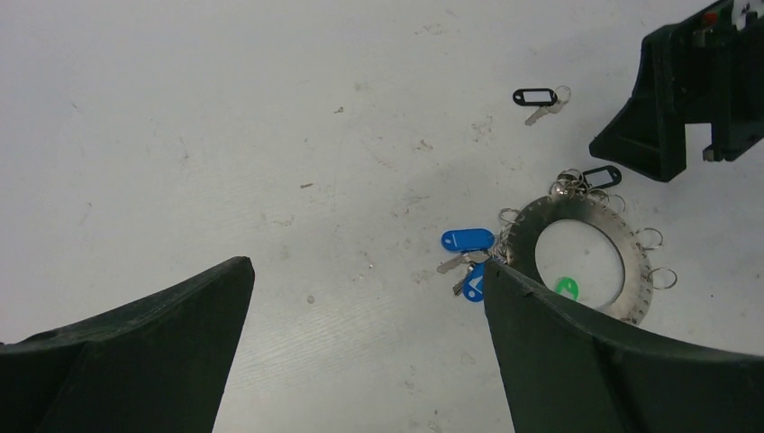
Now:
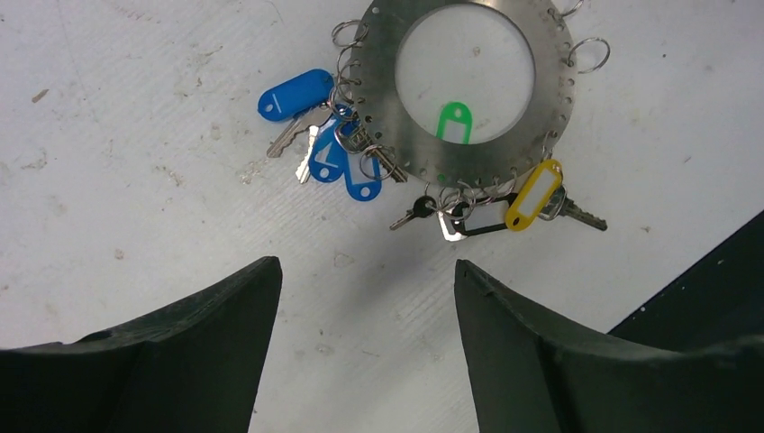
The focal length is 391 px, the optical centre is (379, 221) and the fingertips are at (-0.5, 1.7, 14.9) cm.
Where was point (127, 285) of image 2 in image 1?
[307, 323]
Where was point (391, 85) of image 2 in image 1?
[532, 253]
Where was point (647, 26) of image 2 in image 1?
[700, 273]
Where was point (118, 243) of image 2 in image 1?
[314, 291]
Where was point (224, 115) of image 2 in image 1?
[416, 236]
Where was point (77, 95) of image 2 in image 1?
[329, 192]
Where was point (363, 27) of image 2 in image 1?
[521, 215]
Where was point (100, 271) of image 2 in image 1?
[292, 306]
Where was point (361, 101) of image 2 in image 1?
[510, 257]
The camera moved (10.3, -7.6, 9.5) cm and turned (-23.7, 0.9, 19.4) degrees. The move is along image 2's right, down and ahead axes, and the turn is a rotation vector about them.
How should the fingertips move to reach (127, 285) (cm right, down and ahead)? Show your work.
In image 1: (307, 323)
Lens distortion: small
Corrected for the turn = (307, 323) rotated by (23.7, -0.9, -19.4) degrees = (313, 180)
Shift in x = 313 − 127 = 186 px
Pixels from centre = 313 − 379 = -66 px
Depth = (focal length × move right − pixels from centre × move ahead) ÷ shift = (391 × 10.3 − (-66) × 9.5) ÷ 186 = (4027.3 − (-627)) ÷ 186 = 4654.3 ÷ 186 = 25.0 cm
Right of the camera ≈ -16.3 cm
Down from the camera ≈ 4.2 cm
Offset = (right, down, depth) − fingertips = (-16.3, 4.2, 25.0) − (-0.5, 1.7, 14.9) = (-15.8, 2.5, 10.1) cm
Between the fingers? no
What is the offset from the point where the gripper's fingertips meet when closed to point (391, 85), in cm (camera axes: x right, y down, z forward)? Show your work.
In image 1: (532, 253)
Lens distortion: small
Corrected for the turn = (532, 253) rotated by (23.7, -0.9, -19.4) degrees = (511, 32)
Shift in x = 511 − 391 = 120 px
Pixels from centre = 511 − 379 = 132 px
Depth = (focal length × move right − pixels from centre × move ahead) ÷ shift = (391 × 10.3 − 132 × 9.5) ÷ 120 = (4027.3 − 1254) ÷ 120 = 2773.3 ÷ 120 = 23.1 cm
Right of the camera = (x − centre x) × depth ÷ focal length = (391 − 379) × 23.1 ÷ 391 = 0.7 cm
Down from the camera = (y − centre y) × depth ÷ focal length = (85 − 221) × 23.1 ÷ 391 = -8.0 cm
Offset = (right, down, depth) − fingertips = (0.7, -8.0, 23.1) − (-0.5, 1.7, 14.9) = (1.2, -9.7, 8.2) cm
Between the fingers? no
